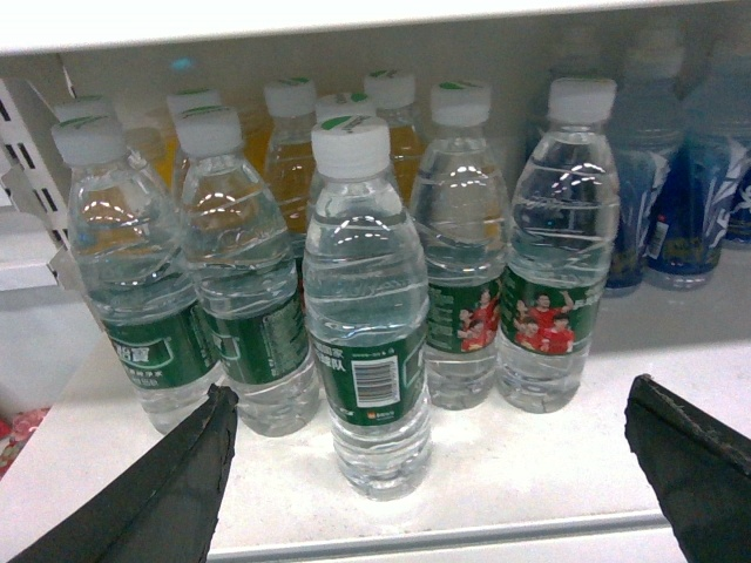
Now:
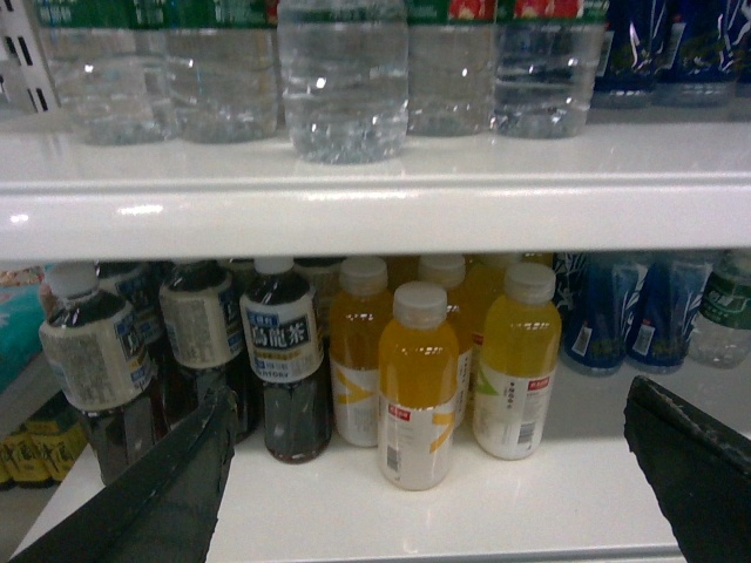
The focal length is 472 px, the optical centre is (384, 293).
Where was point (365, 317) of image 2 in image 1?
hidden
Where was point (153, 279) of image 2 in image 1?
hidden
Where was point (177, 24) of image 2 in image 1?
[244, 383]
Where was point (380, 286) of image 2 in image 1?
hidden
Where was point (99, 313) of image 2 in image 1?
hidden
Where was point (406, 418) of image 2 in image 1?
out of view
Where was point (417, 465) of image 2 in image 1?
out of view
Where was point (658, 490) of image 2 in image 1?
on the gripper
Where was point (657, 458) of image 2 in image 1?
on the gripper
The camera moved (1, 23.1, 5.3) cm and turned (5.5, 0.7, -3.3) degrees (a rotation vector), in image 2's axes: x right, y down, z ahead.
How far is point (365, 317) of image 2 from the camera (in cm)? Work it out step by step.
In image 1: hidden, so can't triangulate
Depth ≈ 39.2 cm
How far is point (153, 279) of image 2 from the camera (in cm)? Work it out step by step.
In image 1: hidden, so can't triangulate
Depth ≈ 41.4 cm
